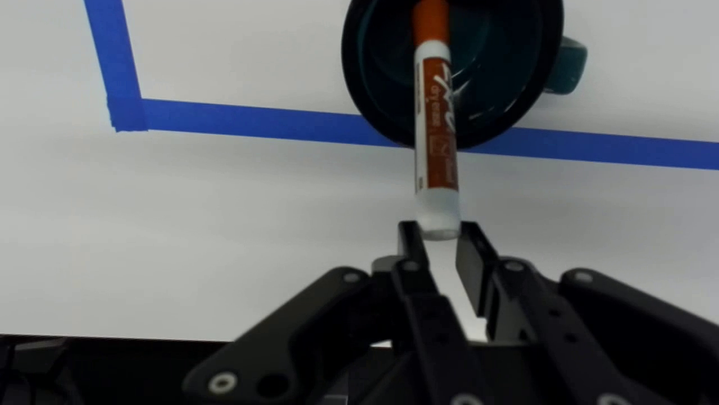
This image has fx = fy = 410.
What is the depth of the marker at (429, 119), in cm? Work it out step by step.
Actual span ≈ 1.7 cm
Opposite edges: (416, 121), (454, 118)
Span in the image = √((454 - 416)² + (121 - 118)²) = 38 px
Depth = focal length × actual span / span in the image = 410 × 1.7 / 38 = 18.3 cm
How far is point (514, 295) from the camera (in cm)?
10.9
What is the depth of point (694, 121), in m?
0.313
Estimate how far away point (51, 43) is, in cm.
27.3
